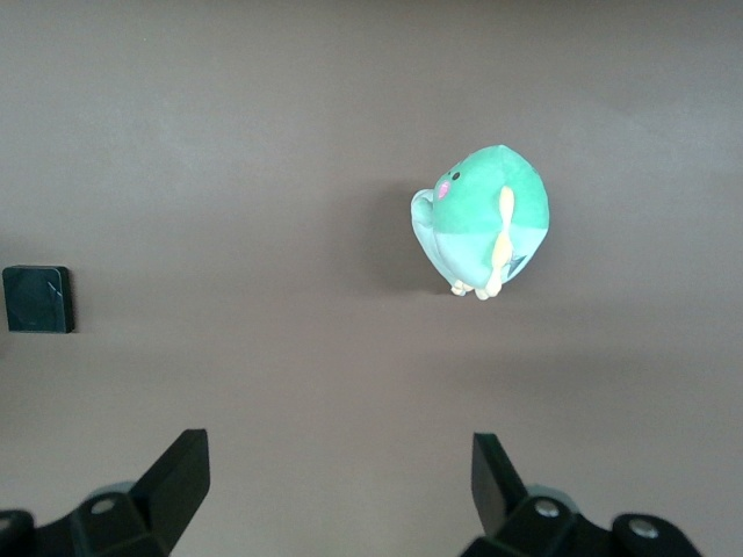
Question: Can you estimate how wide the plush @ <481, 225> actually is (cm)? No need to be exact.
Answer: The plush @ <481, 225>: about 11 centimeters.

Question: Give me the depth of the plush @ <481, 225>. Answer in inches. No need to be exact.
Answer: 15 inches, roughly.

